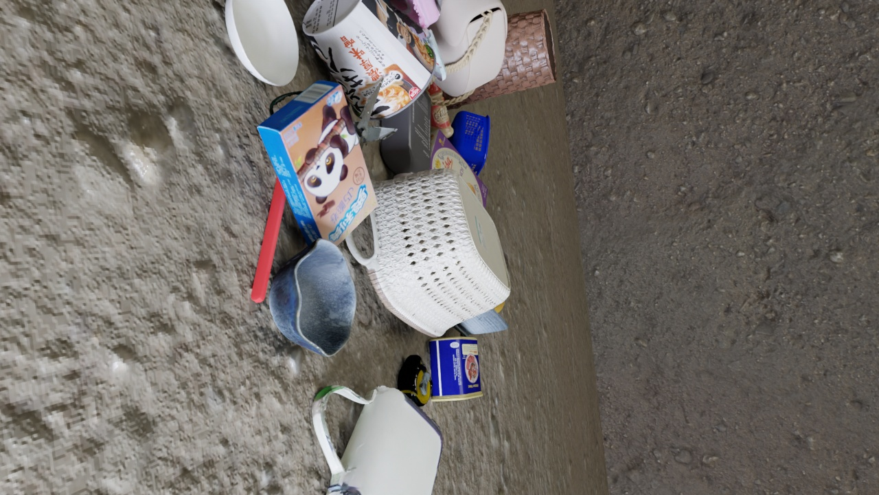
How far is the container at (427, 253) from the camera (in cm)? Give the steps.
Edges: (387, 180), (472, 318)
Actual span ~ 21.3 cm
Apparent span = sqrt((472 - 387)**2 + (318 - 180)**2) = 162 px
Focal length ~ 630 px
Depth = focal length * actual span / apparent span = 630 * 21.3 / 162 = 82.8 cm
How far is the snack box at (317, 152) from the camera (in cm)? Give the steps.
Edges: (295, 97), (351, 232)
Actual span ~ 14.5 cm
Apparent span = sqrt((351 - 295)**2 + (232 - 97)**2) = 146 px
Depth = focal length * actual span / apparent span = 630 * 14.5 / 146 = 62.6 cm
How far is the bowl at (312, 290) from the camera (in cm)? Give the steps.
Edges: (321, 238), (321, 355)
Actual span ~ 11.2 cm
Apparent span = 355 - 238 = 117 px
Depth = focal length * actual span / apparent span = 630 * 11.2 / 117 = 60.3 cm
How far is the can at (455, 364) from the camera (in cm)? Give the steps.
Edges: (454, 336), (454, 400)
Actual span ~ 9.9 cm
Apparent span = 400 - 336 = 64 px
Depth = focal length * actual span / apparent span = 630 * 9.9 / 64 = 97.5 cm
